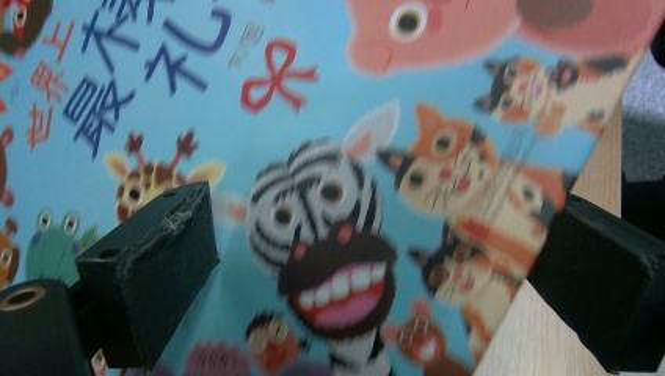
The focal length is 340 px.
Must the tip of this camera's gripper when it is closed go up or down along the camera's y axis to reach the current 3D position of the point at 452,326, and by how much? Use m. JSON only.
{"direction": "down", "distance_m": 0.028}

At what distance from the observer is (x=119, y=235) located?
0.219 ft

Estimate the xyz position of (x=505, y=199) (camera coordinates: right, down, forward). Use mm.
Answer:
(44, 3, 86)

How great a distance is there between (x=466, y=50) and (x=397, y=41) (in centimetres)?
1.9

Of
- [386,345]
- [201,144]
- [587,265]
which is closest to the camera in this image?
[587,265]

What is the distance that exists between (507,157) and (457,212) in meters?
0.02

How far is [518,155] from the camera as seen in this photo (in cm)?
8.6

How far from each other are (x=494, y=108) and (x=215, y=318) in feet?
0.31

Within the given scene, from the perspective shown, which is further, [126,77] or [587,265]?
[126,77]

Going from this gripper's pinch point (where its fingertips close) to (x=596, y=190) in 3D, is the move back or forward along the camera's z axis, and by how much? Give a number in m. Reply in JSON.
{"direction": "forward", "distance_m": 0.096}

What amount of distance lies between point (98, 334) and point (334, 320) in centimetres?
5.7

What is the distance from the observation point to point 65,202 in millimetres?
127

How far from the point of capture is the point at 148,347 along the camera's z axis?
0.212ft

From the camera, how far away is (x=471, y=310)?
0.09 metres

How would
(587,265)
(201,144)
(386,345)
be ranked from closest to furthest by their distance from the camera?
(587,265) → (386,345) → (201,144)

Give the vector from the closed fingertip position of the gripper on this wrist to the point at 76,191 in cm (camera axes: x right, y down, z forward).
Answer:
(-10.4, -0.6, 1.0)

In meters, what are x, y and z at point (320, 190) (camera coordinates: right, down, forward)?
(-0.003, 0.001, 0.100)

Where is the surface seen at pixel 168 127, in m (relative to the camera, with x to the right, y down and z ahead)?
(-0.053, -0.020, 0.109)

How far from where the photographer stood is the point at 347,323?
3.75 inches

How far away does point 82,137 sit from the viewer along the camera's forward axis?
12.5cm

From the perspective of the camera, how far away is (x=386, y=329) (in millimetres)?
92

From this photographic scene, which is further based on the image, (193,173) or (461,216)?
(193,173)

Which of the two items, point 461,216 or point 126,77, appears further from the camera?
point 126,77

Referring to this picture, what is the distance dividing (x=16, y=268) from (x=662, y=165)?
94.9cm

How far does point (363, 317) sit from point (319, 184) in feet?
0.13

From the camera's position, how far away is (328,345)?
3.79 inches

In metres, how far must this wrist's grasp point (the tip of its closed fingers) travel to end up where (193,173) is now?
0.06
